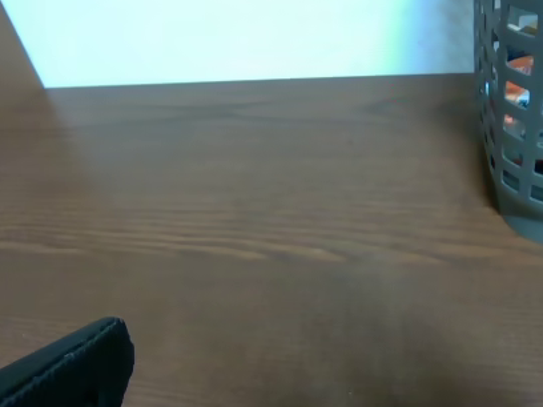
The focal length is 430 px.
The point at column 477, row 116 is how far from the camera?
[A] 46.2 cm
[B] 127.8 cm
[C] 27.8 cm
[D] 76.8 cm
[A]
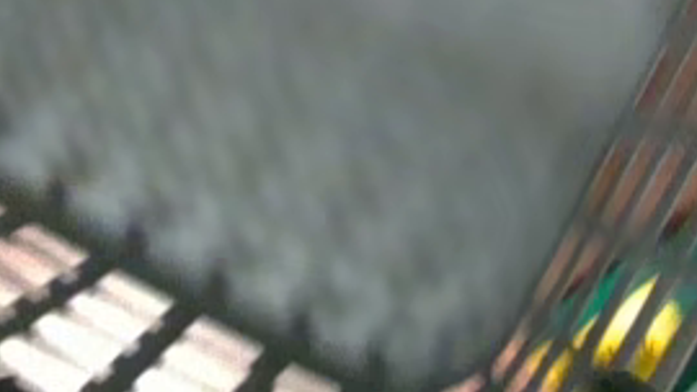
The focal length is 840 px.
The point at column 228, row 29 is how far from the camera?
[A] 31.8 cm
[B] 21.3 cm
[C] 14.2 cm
[A]
